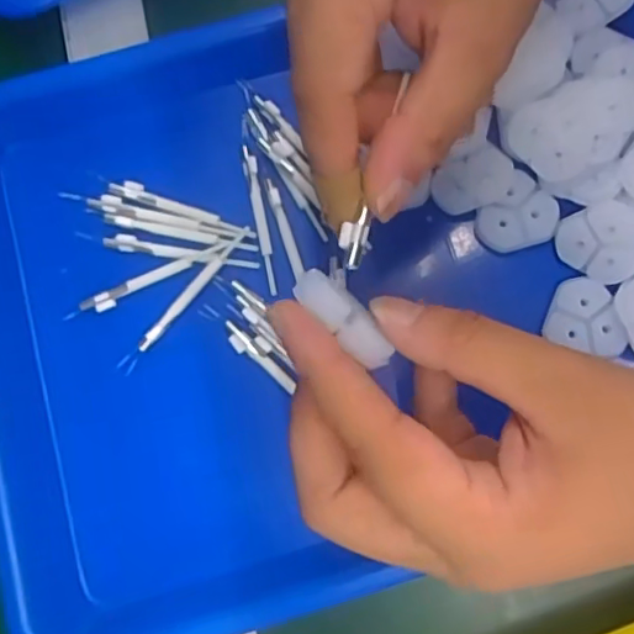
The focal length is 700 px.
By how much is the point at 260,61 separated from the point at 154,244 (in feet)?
0.324

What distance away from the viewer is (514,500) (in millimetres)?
193

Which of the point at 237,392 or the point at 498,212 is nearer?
the point at 498,212

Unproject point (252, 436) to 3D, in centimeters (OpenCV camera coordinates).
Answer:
(-2.8, 5.4, 33.5)

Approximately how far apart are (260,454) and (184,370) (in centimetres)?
5.2

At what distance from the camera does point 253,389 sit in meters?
0.339

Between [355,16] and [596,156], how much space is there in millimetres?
145

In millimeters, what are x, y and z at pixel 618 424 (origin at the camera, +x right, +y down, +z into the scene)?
(88, 31, 199)

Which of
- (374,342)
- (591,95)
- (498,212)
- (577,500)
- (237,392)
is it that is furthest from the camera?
(237,392)

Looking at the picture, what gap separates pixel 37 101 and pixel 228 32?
0.298 feet

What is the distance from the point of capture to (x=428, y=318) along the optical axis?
21.6cm

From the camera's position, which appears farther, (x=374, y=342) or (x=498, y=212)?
(x=498, y=212)

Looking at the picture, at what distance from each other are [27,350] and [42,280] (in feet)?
0.105

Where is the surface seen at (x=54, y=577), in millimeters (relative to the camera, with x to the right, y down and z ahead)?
(-102, 102, 304)

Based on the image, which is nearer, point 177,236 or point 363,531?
point 363,531

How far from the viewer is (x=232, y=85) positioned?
0.334 metres

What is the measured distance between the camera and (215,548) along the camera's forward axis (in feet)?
1.034

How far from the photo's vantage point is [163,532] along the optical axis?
1.044 ft

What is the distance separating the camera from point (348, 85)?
0.666 ft

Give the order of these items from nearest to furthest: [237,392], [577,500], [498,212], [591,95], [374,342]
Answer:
[577,500] < [374,342] < [591,95] < [498,212] < [237,392]

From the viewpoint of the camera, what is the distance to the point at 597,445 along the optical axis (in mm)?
197

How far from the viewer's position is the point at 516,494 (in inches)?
7.61

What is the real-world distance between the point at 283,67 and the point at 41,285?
0.150 m
